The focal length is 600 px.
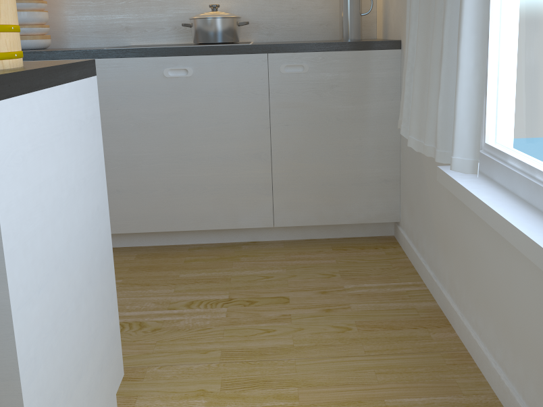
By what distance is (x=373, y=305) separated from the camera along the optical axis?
2.24m

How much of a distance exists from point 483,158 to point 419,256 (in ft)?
2.38

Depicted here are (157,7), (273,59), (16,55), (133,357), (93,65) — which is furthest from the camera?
(157,7)

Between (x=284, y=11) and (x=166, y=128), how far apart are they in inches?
38.3

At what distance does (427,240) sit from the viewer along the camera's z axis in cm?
235

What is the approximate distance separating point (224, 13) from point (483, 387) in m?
2.06

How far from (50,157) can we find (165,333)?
43.2 inches

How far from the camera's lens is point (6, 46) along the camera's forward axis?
1.10 metres

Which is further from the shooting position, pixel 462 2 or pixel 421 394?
pixel 421 394

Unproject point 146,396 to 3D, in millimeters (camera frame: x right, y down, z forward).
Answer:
(-354, 544, 1760)

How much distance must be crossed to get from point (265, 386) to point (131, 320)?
0.66 metres

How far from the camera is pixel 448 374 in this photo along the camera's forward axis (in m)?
1.79

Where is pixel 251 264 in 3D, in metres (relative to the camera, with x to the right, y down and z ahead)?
(-0.09, 0.27, 2.67)

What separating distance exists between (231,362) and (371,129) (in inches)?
51.0

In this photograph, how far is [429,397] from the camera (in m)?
1.69

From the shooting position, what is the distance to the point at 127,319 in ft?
7.27

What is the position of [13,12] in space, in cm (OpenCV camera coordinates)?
(-49, -36, 113)

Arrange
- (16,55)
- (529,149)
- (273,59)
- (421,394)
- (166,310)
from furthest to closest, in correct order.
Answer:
(273,59) > (166,310) > (421,394) > (529,149) > (16,55)

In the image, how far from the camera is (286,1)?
3.11m

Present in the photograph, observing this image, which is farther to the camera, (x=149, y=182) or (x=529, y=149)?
(x=149, y=182)

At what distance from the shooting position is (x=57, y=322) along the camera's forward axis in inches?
46.5

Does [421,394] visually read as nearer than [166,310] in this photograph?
Yes

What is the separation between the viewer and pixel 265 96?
2666mm
